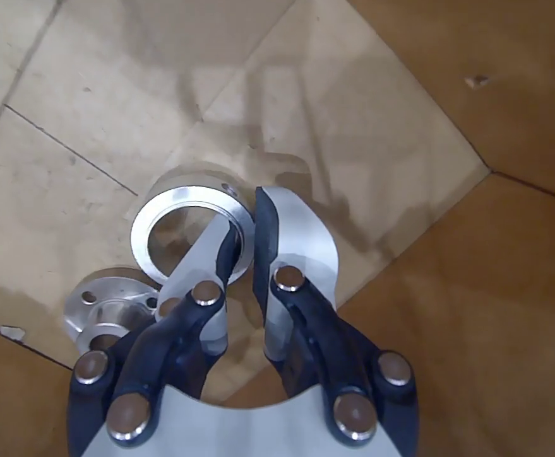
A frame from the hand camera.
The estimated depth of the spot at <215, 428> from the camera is 65 millimeters.
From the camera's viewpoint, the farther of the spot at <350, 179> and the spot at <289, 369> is the spot at <350, 179>.
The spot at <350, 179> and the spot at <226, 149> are 61 millimeters apart.
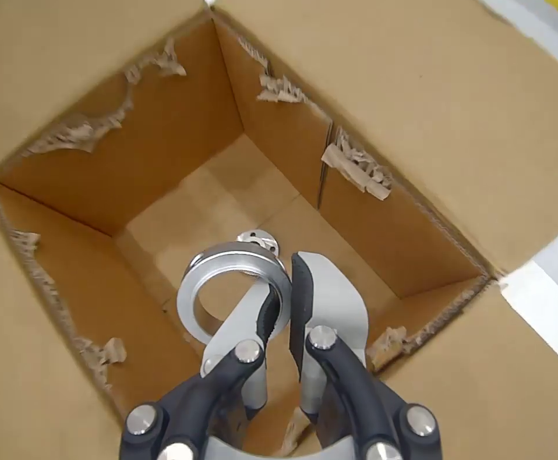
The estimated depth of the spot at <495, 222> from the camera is 158 millimeters.
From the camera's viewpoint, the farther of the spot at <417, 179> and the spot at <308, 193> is the spot at <308, 193>.
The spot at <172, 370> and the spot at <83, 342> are 93 millimeters apart.
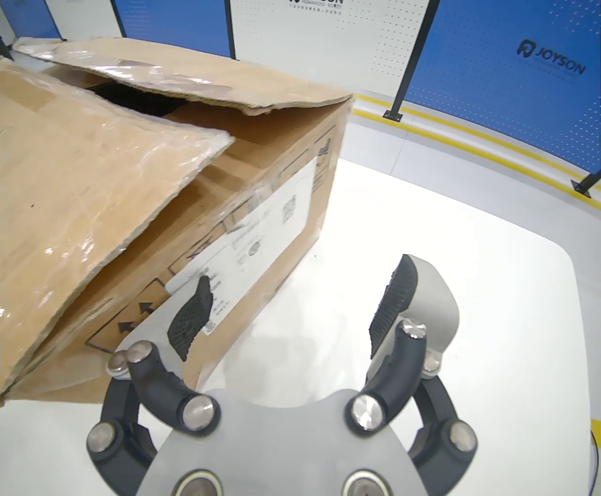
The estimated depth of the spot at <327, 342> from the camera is 234 millimeters.
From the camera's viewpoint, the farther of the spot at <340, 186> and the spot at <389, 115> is the spot at <389, 115>.
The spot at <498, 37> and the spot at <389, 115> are 759 millimeters apart.
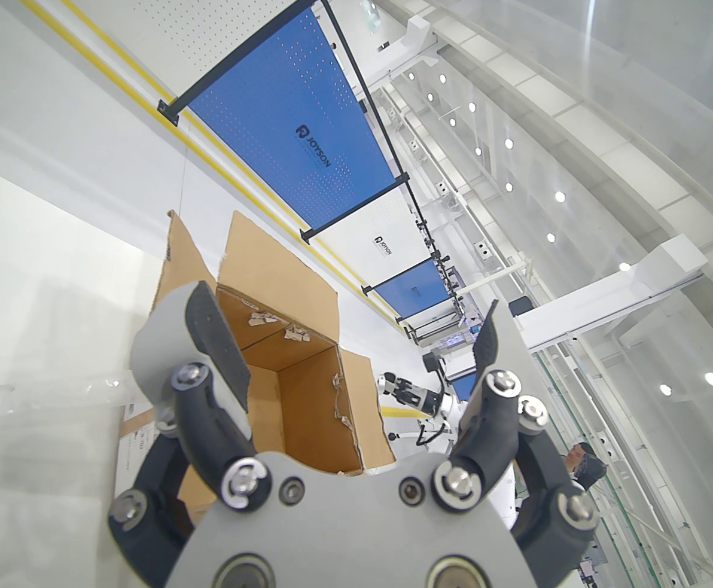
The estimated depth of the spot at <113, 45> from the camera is 1440 millimeters.
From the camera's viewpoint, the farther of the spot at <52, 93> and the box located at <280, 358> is the spot at <52, 93>.
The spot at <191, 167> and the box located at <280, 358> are 1675 millimeters apart.
